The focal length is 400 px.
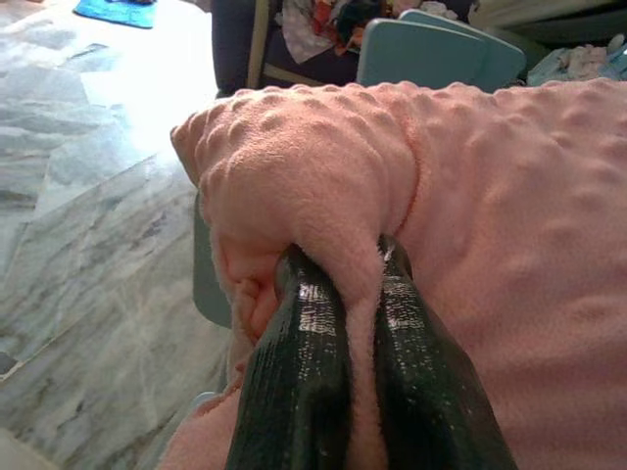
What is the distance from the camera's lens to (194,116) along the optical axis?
0.530ft

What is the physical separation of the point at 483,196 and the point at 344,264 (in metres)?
0.07

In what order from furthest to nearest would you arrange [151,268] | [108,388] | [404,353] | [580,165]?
[151,268] > [108,388] > [580,165] > [404,353]

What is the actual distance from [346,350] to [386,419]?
12mm

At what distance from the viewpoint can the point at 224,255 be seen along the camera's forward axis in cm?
11.4

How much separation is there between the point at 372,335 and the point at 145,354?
3.097 ft

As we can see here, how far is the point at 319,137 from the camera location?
95 mm

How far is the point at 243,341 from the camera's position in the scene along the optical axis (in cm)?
11.2

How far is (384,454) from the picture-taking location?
6.2 centimetres

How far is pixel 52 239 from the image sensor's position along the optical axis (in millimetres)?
1033

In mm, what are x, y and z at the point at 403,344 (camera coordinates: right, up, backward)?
(13, -17, -61)

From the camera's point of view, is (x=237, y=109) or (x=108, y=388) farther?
(x=108, y=388)

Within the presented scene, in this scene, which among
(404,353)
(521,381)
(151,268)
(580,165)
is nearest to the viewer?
(404,353)

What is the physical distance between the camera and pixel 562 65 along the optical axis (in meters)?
1.30

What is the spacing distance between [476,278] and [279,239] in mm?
53

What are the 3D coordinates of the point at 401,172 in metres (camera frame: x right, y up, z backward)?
(0.024, 0.018, -0.113)

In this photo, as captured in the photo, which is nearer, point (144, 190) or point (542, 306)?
point (542, 306)

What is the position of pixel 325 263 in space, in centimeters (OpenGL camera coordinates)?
(0.2, -0.5, -7.5)

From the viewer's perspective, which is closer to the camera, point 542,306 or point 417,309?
point 417,309

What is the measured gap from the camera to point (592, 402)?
0.276ft

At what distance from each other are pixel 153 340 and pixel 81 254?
12.54 inches

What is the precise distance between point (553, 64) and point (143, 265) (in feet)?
4.72

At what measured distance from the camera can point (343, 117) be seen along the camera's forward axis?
115 millimetres
